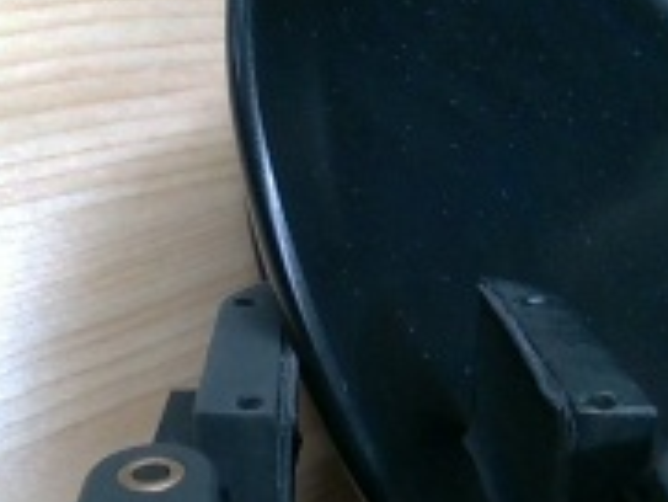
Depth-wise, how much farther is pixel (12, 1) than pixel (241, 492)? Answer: 10.5 centimetres
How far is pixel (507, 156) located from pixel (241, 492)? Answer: 11.8 centimetres
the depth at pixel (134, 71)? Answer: 18.9 centimetres
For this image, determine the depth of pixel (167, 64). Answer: 19.5 centimetres
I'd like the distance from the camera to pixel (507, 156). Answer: 17.6 centimetres
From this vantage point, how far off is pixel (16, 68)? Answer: 17.3 centimetres
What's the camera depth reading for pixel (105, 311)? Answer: 15.5 centimetres
